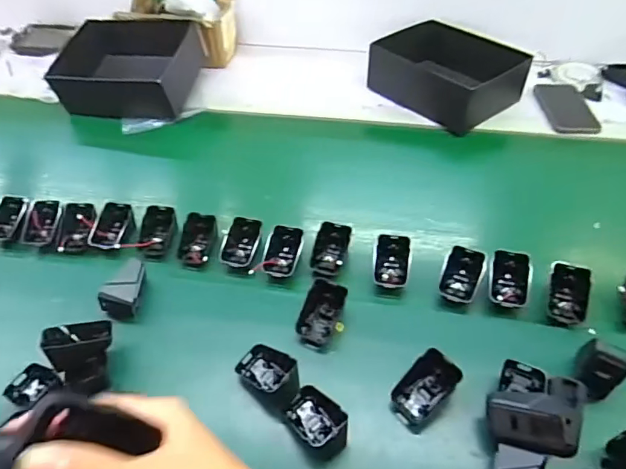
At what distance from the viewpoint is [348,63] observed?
1.059 m

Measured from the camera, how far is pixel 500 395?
1.469 feet

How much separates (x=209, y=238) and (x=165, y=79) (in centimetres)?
34.9

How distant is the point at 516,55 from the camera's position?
0.832m

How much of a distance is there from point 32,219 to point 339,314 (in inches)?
18.05

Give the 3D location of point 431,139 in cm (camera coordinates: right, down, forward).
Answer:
(26.2, -21.0, 104.5)

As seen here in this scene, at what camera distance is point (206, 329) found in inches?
24.57

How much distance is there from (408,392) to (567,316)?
21.5 centimetres

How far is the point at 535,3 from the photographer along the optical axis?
1188mm

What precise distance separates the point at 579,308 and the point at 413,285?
200mm

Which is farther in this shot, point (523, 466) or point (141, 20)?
point (141, 20)

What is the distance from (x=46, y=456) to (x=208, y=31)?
906mm

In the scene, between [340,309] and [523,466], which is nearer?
[523,466]

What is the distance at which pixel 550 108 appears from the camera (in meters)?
0.864

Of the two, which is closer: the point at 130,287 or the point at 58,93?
the point at 130,287

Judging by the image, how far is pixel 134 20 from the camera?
949 millimetres

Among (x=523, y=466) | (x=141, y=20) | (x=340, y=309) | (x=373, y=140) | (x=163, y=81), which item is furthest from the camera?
(x=373, y=140)

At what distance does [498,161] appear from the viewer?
104.0 centimetres

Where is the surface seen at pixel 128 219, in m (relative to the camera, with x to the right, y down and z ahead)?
(-0.259, -0.021, 0.662)

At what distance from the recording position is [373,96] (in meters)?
0.910

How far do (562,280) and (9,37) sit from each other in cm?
131.2

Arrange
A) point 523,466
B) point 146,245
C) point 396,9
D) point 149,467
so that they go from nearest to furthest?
point 149,467
point 523,466
point 146,245
point 396,9

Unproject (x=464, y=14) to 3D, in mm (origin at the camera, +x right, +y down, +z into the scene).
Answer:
(430, -624, 1346)
